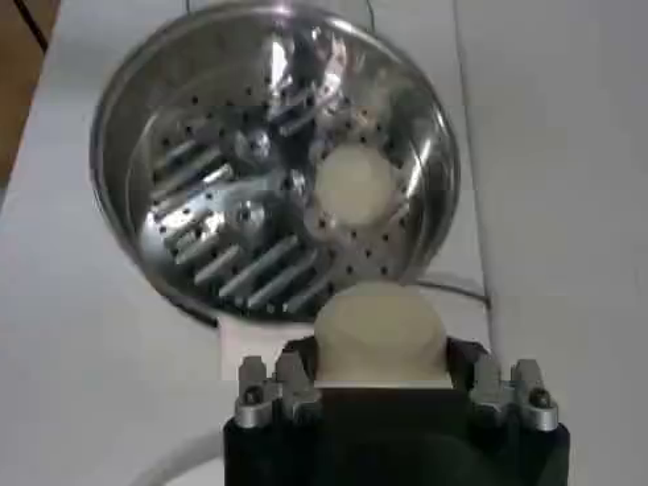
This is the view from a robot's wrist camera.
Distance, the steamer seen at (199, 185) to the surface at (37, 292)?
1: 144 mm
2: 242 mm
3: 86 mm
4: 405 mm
2
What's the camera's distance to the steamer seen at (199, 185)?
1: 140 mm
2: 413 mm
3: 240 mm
2
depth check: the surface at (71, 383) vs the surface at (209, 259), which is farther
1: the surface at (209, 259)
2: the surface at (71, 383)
2
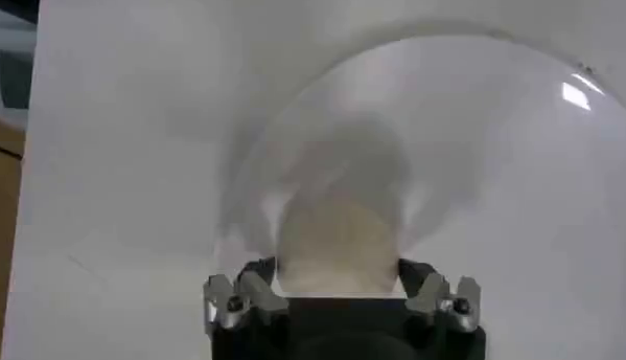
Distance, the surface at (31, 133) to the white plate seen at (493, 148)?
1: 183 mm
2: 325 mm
2
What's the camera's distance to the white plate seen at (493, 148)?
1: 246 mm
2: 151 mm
1
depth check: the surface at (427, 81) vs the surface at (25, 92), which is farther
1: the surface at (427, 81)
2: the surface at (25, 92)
2
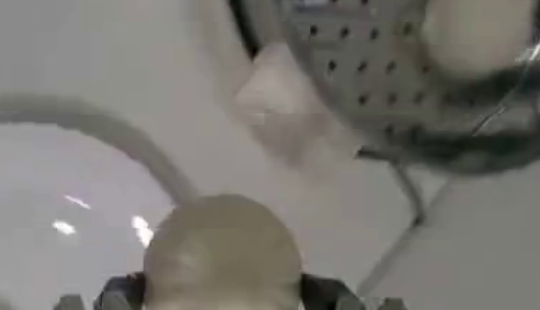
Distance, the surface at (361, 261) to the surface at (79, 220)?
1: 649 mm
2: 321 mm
2
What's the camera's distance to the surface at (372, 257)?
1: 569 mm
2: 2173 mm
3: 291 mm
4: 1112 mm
1
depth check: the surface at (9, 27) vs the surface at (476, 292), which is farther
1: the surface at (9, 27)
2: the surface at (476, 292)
2
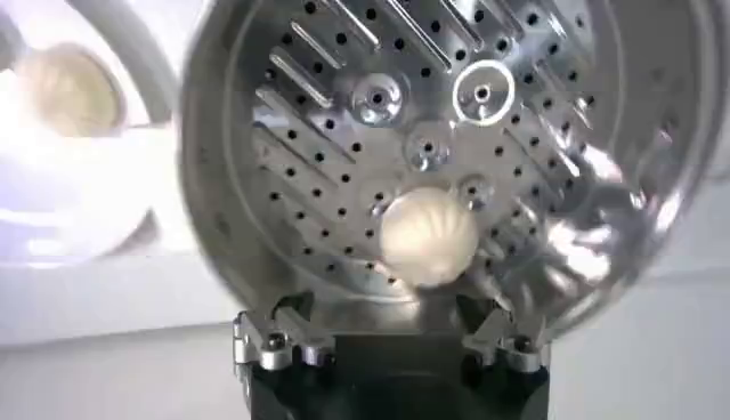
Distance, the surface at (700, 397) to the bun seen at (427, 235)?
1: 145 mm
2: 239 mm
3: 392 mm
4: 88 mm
3
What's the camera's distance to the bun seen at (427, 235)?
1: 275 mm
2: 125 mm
1
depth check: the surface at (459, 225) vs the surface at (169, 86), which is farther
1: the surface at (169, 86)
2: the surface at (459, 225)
1
